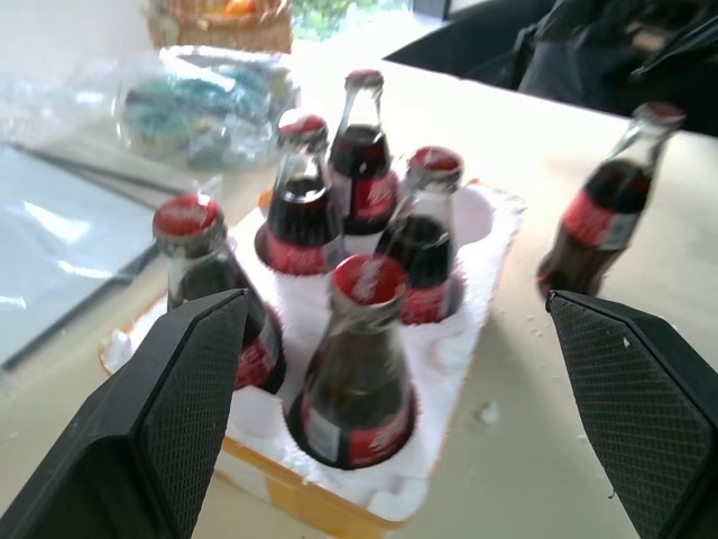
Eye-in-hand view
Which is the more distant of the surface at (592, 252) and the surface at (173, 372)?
Probably the surface at (592, 252).
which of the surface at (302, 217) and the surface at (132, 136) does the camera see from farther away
I'd go with the surface at (132, 136).
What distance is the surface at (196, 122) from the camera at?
It's roughly 0.463 m from the lens.
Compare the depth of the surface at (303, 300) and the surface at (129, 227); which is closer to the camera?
The surface at (303, 300) is closest.
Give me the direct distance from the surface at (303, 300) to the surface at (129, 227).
Estimated: 0.236 m.
